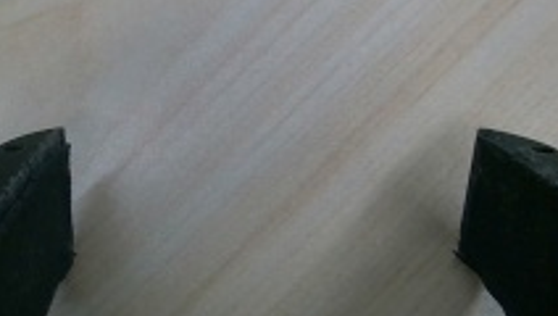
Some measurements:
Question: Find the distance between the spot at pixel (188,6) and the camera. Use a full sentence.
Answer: The distance between the lens and the spot at pixel (188,6) is 122mm.

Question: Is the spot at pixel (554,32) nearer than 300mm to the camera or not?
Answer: yes

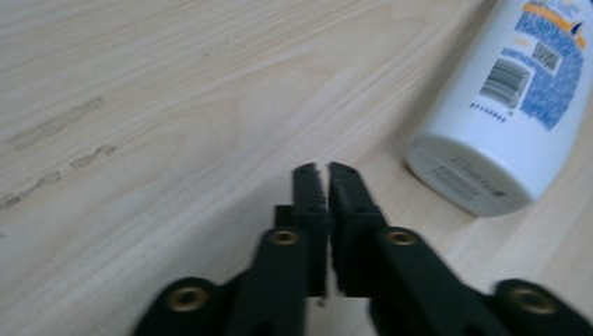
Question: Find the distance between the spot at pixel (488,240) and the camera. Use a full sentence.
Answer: The distance between the lens and the spot at pixel (488,240) is 134mm.

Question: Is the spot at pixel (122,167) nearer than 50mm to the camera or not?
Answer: no

